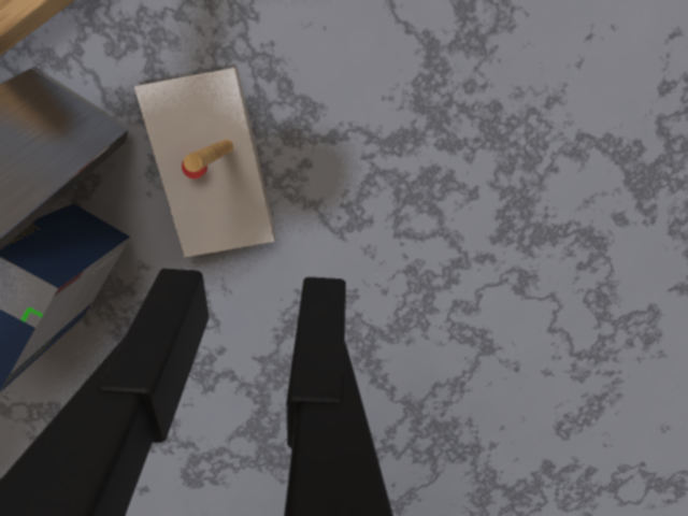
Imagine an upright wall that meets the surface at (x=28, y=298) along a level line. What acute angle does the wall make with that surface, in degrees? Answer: Approximately 90 degrees
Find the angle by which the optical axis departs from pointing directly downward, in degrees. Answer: Approximately 18 degrees
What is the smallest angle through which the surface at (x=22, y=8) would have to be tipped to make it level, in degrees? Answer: Approximately 1 degree
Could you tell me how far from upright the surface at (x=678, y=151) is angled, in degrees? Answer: Approximately 90 degrees
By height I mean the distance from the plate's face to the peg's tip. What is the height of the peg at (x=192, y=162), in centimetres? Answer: Approximately 6 cm
